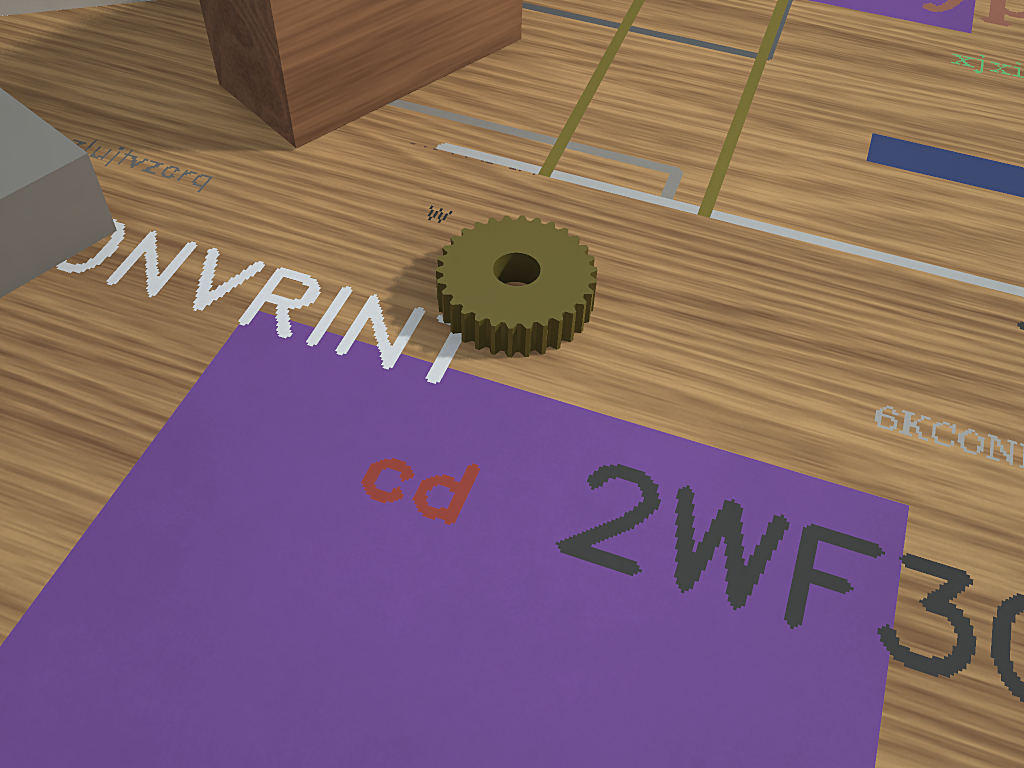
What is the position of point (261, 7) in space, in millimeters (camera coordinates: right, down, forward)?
(-61, -92, 243)

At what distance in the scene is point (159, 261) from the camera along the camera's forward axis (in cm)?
24.3

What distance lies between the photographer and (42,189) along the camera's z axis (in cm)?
22.7

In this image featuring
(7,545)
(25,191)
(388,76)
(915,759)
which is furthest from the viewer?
(388,76)

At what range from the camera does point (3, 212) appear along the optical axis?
223mm

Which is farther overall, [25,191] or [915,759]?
[25,191]

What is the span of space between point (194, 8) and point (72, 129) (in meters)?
0.07

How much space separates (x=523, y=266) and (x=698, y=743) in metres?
0.12

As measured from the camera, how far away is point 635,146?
0.28 metres

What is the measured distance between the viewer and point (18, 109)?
0.24m

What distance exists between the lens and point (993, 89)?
298 millimetres

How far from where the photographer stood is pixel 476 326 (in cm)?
22.2

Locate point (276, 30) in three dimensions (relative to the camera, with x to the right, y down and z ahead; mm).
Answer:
(-58, -87, 244)

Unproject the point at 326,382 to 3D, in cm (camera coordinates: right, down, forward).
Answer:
(-4.1, 0.0, 22.0)

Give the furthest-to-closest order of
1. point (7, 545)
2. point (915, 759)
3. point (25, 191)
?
point (25, 191)
point (7, 545)
point (915, 759)

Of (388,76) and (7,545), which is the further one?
(388,76)

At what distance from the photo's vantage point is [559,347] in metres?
0.23

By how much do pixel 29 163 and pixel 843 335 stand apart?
0.631 feet

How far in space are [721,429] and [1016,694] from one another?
7.4 centimetres

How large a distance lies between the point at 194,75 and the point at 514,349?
14.2cm

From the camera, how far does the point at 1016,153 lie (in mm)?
278

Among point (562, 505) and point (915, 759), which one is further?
point (562, 505)

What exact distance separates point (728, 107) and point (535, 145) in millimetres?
60
